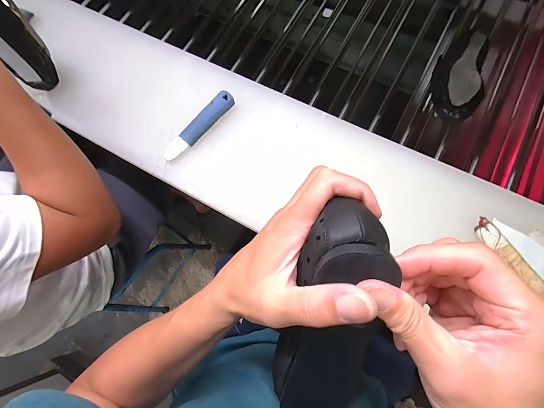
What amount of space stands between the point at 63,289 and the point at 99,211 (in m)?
0.218

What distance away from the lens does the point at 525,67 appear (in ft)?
2.375

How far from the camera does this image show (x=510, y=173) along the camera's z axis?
0.702m

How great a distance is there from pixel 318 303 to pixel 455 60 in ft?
1.733

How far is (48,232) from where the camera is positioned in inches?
11.94

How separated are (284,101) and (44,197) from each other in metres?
0.377

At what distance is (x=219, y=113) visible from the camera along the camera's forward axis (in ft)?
1.472

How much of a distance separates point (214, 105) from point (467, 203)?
43.1 centimetres

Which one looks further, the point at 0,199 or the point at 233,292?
the point at 0,199

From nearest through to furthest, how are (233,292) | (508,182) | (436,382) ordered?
(436,382)
(233,292)
(508,182)

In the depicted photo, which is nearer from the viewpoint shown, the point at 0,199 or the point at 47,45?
the point at 0,199

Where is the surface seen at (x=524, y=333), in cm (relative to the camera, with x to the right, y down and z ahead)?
(13.4, 6.8, 13.6)

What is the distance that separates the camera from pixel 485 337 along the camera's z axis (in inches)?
5.77

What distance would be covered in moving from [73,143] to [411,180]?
1.615 feet

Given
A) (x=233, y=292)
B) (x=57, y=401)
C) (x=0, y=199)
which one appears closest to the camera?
(x=233, y=292)

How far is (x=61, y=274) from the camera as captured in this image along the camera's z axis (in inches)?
17.56

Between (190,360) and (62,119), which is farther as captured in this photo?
(62,119)

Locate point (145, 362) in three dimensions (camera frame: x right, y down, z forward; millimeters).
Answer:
(-127, 159, 257)

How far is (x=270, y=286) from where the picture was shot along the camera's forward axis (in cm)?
17.9

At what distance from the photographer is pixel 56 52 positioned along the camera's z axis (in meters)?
0.500

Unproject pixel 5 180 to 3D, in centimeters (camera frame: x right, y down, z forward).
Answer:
(-48.3, -4.2, 46.7)

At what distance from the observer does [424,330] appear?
149 millimetres
